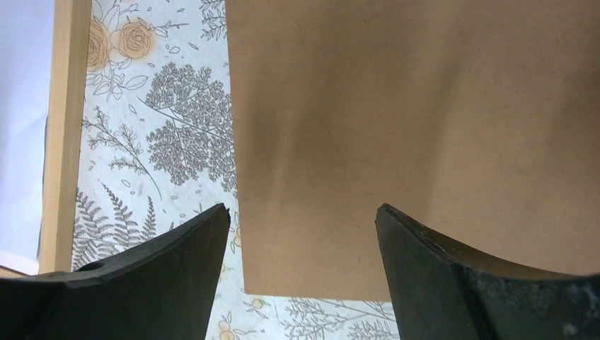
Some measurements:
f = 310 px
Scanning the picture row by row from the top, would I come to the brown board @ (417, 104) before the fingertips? yes
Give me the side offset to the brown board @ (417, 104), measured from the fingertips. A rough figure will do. right: 3 in
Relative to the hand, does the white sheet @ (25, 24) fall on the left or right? left
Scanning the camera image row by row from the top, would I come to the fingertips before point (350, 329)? yes
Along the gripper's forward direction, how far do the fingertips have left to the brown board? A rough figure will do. 3 in
